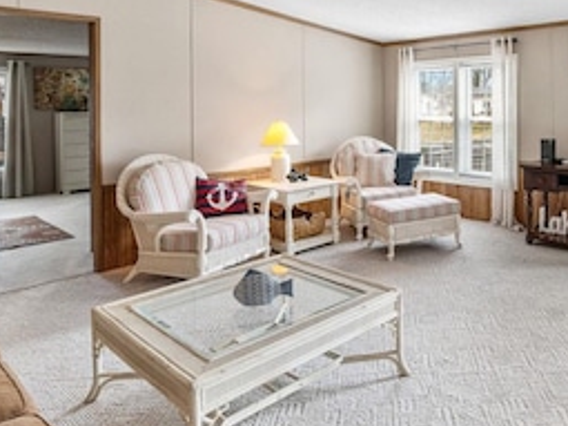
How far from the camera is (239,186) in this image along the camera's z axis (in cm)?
477

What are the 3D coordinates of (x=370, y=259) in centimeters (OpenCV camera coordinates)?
(75, 37, 447)

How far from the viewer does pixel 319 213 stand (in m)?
5.51

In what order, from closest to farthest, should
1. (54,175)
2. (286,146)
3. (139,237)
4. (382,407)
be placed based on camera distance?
(382,407) < (139,237) < (286,146) < (54,175)

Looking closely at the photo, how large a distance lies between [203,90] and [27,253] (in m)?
2.04

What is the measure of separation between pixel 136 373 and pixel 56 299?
2.16 metres

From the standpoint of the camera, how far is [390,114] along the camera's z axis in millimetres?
6167

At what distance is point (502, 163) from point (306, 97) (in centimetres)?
217

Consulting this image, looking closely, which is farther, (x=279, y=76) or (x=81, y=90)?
(x=81, y=90)

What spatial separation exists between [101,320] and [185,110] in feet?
9.08

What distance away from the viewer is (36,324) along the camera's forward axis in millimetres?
3824

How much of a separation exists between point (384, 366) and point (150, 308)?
3.53ft

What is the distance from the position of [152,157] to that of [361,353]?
2572 millimetres

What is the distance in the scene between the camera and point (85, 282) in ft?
15.1

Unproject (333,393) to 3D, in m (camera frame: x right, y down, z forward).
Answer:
(0.26, 0.77, 2.55)

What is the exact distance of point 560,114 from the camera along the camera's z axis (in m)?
4.41

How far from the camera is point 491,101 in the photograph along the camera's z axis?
16.5 feet

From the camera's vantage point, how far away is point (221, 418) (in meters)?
2.41

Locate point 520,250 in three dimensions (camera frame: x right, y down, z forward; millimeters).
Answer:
(2021, 355, 4289)

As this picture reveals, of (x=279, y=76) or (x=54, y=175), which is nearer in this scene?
(x=279, y=76)

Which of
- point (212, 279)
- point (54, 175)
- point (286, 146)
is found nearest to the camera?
point (212, 279)

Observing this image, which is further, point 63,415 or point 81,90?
point 81,90

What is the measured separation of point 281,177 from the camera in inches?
195
